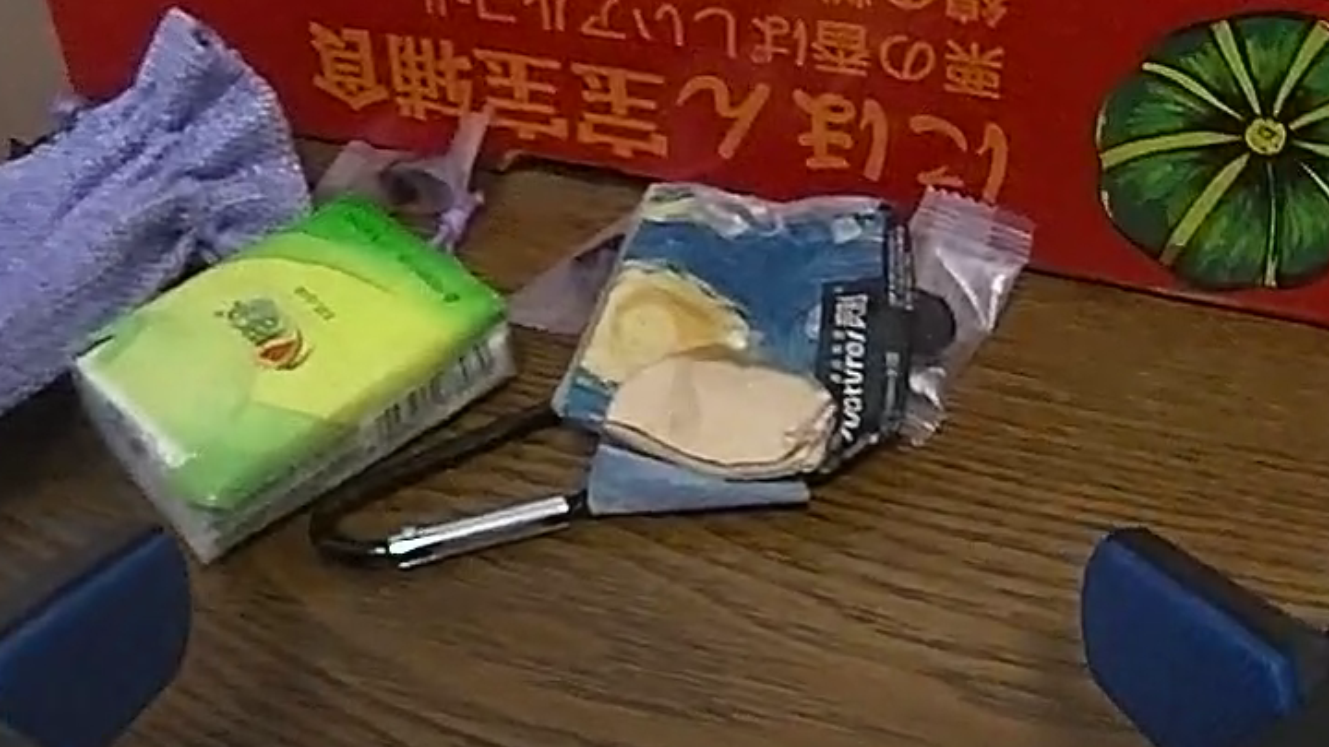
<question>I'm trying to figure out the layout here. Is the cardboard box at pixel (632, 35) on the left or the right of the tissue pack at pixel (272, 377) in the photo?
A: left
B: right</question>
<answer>B: right</answer>
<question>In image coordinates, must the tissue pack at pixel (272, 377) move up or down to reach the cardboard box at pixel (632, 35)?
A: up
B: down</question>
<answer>A: up</answer>
